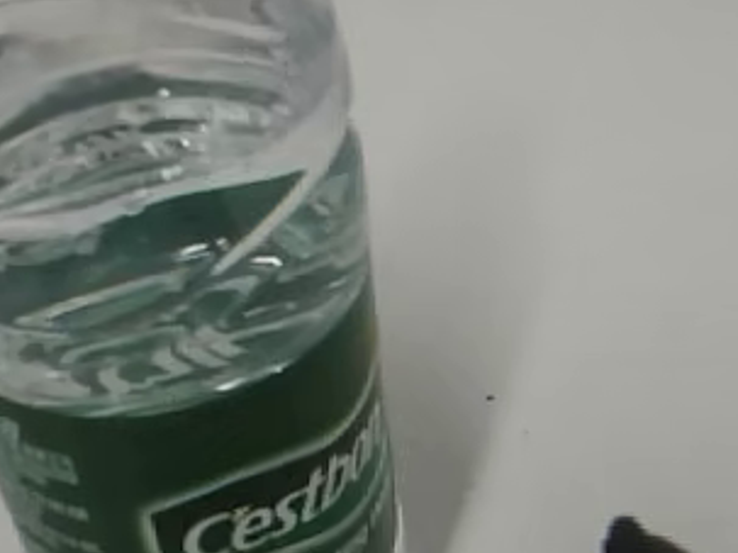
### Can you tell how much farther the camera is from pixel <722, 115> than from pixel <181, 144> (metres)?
0.185 m

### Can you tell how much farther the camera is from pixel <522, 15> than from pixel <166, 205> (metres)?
0.247 m

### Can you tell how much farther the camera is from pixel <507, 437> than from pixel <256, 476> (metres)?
0.088 m

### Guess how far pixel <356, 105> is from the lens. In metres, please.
0.344 m

